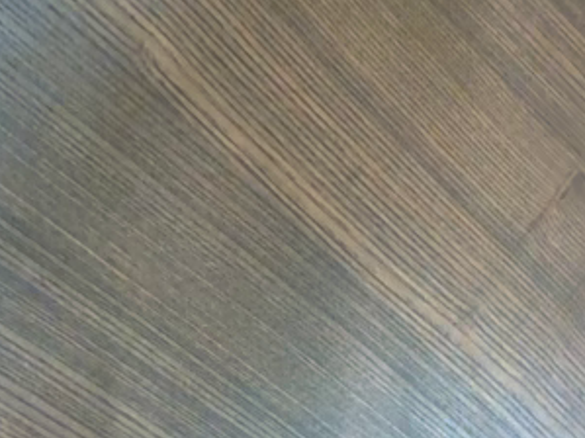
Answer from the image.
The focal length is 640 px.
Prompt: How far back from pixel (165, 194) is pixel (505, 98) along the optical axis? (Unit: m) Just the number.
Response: 0.041

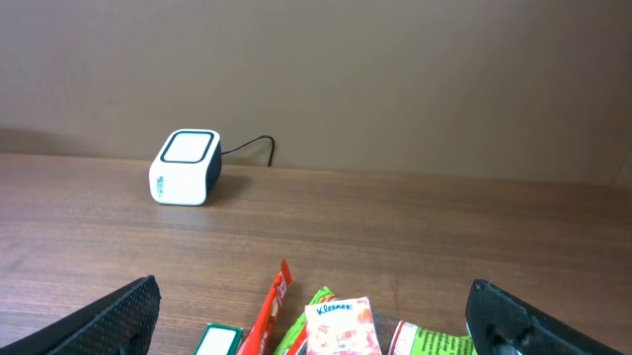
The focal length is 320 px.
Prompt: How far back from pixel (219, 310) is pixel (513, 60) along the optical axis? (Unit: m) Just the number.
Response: 0.210

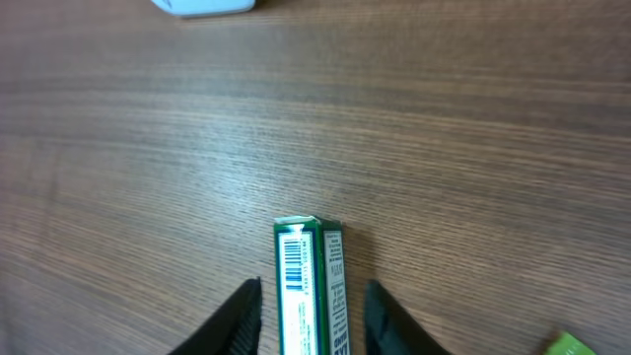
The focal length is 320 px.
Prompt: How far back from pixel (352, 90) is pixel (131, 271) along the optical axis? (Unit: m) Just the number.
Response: 0.037

